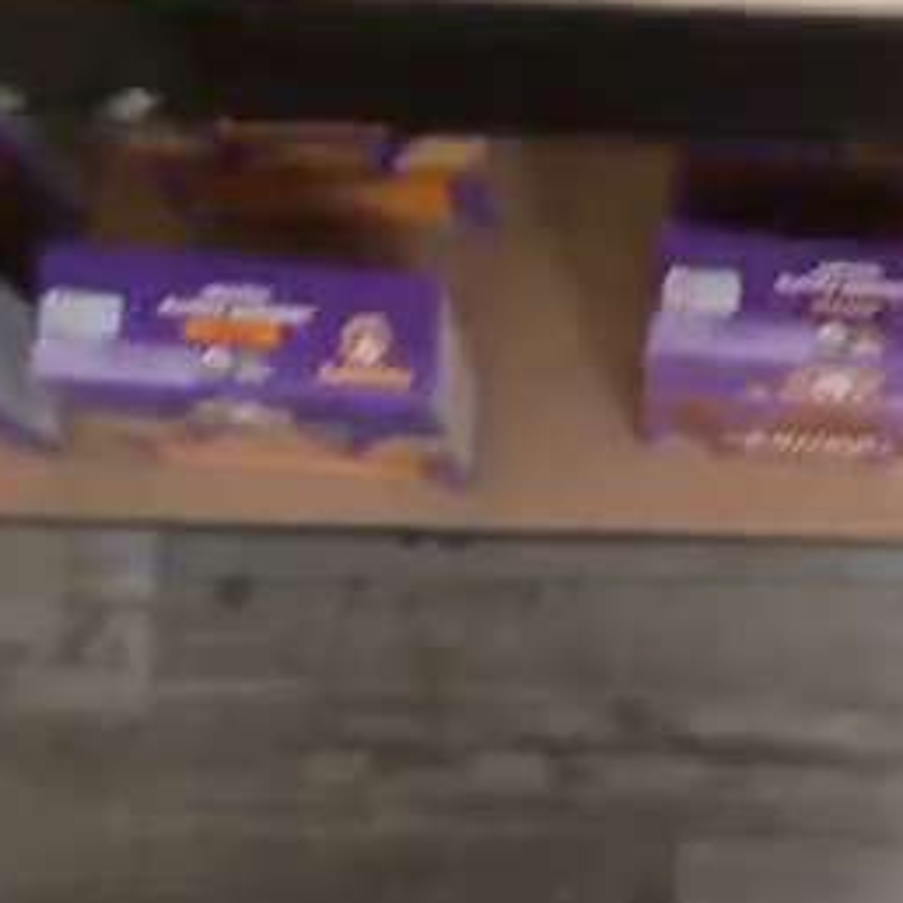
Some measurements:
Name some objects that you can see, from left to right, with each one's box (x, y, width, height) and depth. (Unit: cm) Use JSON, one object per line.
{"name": "purple snack box", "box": [35, 245, 441, 238], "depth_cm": 71.9}
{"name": "purple snack box", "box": [119, 119, 378, 115], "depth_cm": 84.0}

